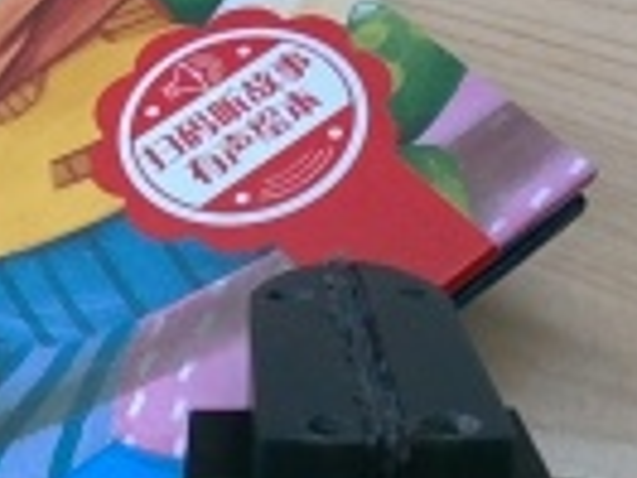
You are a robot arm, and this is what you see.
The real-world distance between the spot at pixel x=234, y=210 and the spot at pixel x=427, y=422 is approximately 47 mm.
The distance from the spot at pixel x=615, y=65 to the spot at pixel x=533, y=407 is 59 mm.
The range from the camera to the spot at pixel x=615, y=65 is 164 mm.
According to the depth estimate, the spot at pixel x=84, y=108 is 132 mm from the camera.
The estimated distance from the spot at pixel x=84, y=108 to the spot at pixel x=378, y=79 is 37 mm.
